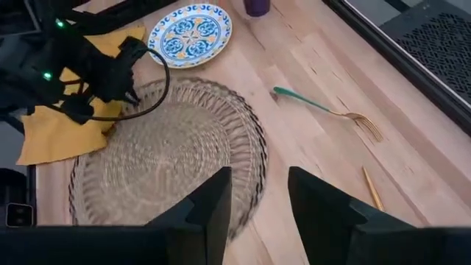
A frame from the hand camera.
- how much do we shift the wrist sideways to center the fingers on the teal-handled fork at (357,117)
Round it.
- 8 inches to the right
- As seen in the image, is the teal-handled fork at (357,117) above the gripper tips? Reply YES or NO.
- YES
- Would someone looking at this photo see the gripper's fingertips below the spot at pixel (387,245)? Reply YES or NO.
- NO
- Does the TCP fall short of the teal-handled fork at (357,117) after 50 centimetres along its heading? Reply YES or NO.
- NO
